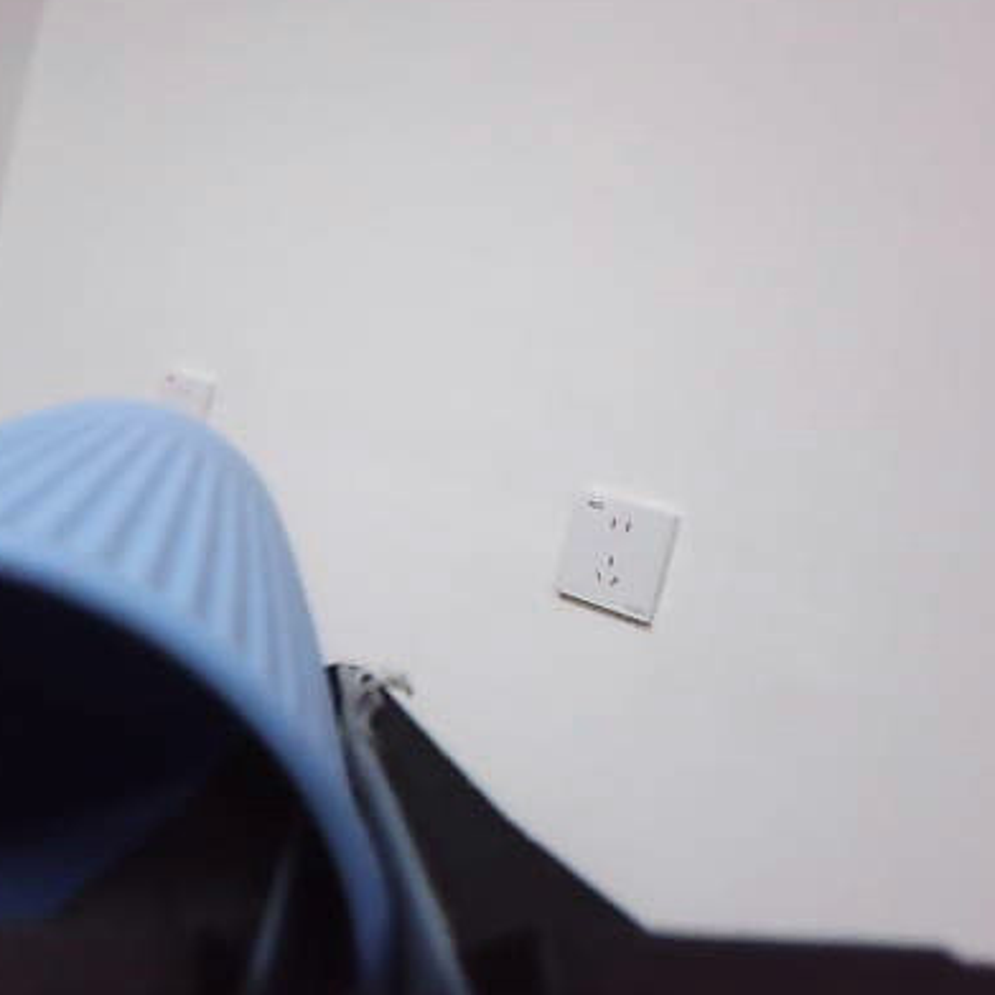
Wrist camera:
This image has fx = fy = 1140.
**Question:** Check whether the width of the socket is under 10 centimetres.
**Answer:** yes

